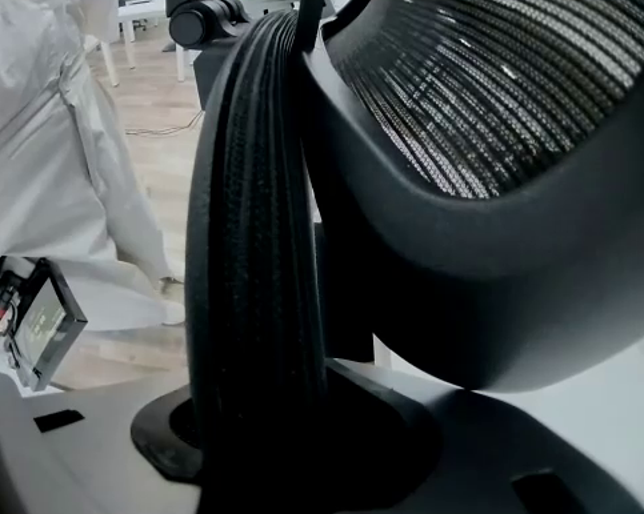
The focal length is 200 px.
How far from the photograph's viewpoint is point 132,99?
3.156ft

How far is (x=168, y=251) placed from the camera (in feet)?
2.695

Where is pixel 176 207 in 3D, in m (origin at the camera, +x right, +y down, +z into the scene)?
(-0.796, -0.283, 0.918)

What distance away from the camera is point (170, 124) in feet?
3.477

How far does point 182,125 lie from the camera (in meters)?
1.104

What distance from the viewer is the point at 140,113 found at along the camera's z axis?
96.4 centimetres

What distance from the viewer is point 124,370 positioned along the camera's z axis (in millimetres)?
562

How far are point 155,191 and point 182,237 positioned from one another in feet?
1.188

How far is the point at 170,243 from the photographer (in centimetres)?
83.8

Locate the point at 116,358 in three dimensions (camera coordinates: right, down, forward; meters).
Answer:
(-0.892, 0.472, 0.559)

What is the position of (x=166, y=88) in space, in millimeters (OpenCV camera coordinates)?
(-1332, -1550, 1143)

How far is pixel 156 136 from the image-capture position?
0.985 meters

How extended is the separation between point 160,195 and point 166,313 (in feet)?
2.243

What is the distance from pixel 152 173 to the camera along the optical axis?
0.902m
